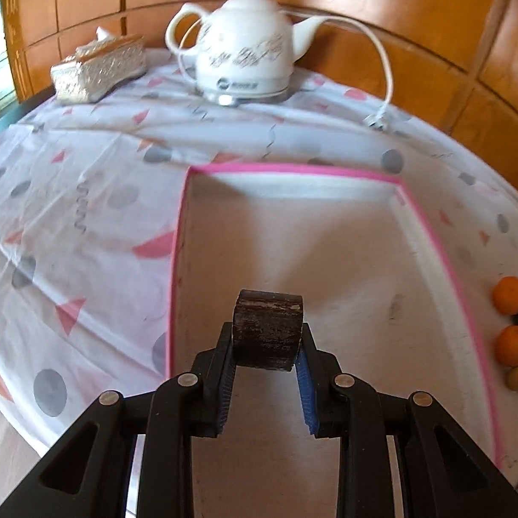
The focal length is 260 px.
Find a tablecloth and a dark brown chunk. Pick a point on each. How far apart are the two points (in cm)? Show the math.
Tablecloth: pixel (54, 229), depth: about 17.1 cm
Dark brown chunk: pixel (267, 329), depth: about 10.0 cm
Offset in the image plane: about 19.1 cm
Depth offset = 17.1 - 10.0 = 7.1 cm
Distance = sqrt(offset in the image plane^2 + depth offset^2) = sqrt(19.1^2 + 7.1^2) = 20.4 cm
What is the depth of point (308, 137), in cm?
26.3
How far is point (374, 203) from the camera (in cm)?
22.4
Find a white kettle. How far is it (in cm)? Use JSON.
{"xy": [245, 50], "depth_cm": 25.5}
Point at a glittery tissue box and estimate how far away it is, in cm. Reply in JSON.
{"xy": [98, 69], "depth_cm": 28.9}
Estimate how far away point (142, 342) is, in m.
0.135
